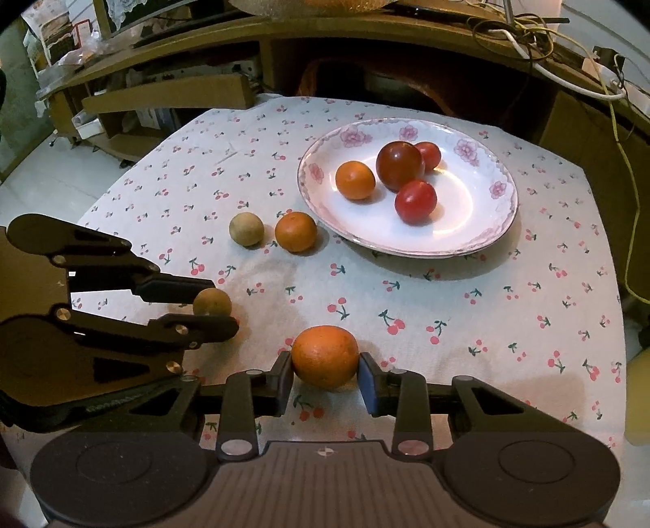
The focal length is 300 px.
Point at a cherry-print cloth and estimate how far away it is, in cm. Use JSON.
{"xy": [524, 314], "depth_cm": 18.1}
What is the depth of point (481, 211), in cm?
22.0
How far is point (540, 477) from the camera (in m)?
0.038
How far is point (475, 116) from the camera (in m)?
0.355
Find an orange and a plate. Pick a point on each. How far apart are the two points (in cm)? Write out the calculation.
Orange: at (323, 352), depth ~ 13.0 cm
Plate: at (475, 209), depth ~ 22.5 cm
Difference across the image ~ 15.5 cm
Depth difference = 22.5 - 13.0 = 9.5 cm
Distance = sqrt(difference across the image**2 + depth difference**2) = sqrt(15.5**2 + 9.5**2) = 18.2 cm
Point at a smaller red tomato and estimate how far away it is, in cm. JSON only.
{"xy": [416, 200], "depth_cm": 20.9}
